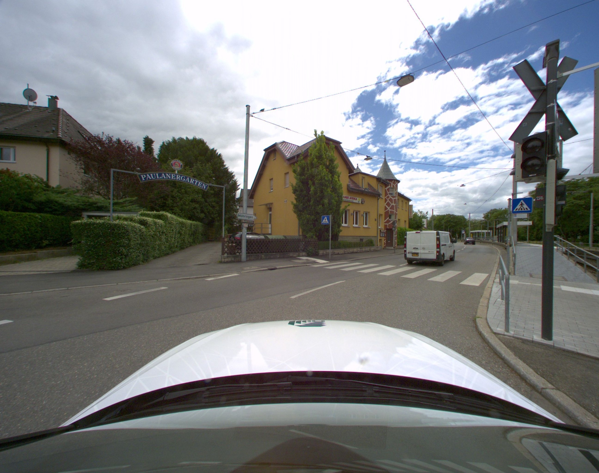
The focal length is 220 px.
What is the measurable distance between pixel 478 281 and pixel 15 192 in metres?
18.9

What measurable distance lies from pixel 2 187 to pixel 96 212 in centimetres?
339

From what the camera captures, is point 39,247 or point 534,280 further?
point 39,247

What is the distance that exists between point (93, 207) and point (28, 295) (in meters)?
9.04

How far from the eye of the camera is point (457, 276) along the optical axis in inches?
347

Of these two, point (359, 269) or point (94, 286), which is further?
point (359, 269)

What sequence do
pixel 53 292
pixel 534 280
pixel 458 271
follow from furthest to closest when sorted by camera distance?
pixel 458 271 > pixel 534 280 > pixel 53 292

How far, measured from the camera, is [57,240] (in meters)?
11.5

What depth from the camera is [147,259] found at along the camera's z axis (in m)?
11.3

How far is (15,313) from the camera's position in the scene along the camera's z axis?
4.39 metres

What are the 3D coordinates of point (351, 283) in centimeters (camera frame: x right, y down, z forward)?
(164, 162, 765)

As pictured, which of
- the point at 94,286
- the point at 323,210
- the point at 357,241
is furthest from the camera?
the point at 357,241

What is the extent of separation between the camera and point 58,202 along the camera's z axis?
11816 millimetres

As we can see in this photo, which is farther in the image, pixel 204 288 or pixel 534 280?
pixel 534 280

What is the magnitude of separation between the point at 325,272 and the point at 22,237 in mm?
13329

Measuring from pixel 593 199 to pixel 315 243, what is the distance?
5410 cm

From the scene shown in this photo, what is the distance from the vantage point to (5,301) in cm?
529

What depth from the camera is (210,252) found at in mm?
16393

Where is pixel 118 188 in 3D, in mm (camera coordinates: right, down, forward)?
(-12086, -2993, 14639)

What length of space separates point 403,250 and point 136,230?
43.6 feet

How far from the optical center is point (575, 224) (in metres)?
44.9

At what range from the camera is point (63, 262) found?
1006cm

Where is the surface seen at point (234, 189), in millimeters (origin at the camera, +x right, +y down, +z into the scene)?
(-8671, -5604, 28110)
